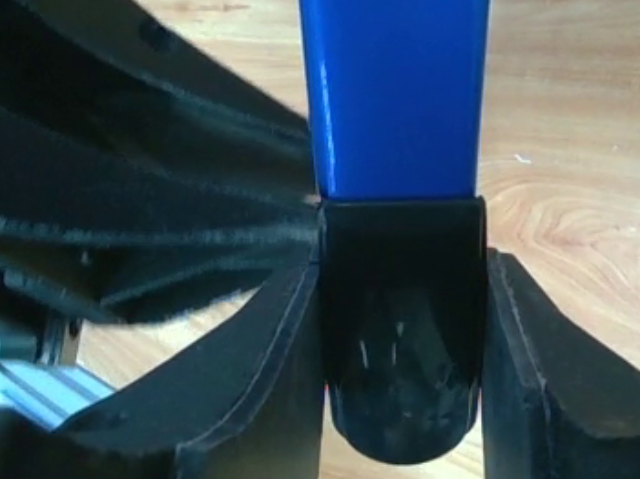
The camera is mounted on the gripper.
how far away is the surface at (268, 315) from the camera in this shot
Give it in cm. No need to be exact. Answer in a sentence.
The surface at (268, 315) sits 11 centimeters from the camera.

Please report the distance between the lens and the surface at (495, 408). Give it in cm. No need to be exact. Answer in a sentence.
The photo places the surface at (495, 408) at a depth of 12 centimeters.

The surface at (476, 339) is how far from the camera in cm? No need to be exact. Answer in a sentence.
Measured from the camera, the surface at (476, 339) is 13 centimeters away.

